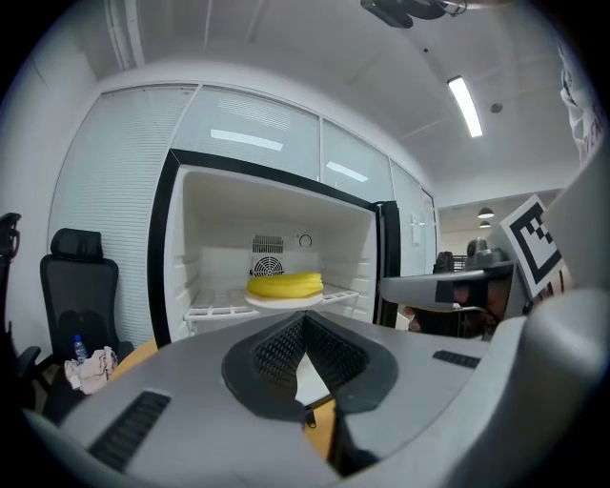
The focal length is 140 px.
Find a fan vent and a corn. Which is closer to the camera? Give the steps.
Fan vent: at (268, 267), depth ≈ 37.3 cm
Corn: at (301, 285), depth ≈ 26.3 cm
Depths: 26.3 < 37.3
Closer to the camera: corn
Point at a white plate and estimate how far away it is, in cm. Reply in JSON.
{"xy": [278, 304], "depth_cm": 24.2}
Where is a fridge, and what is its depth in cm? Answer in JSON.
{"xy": [230, 221], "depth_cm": 33.0}
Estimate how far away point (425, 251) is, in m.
2.060
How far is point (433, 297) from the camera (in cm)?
9.0
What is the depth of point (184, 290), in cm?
16.1
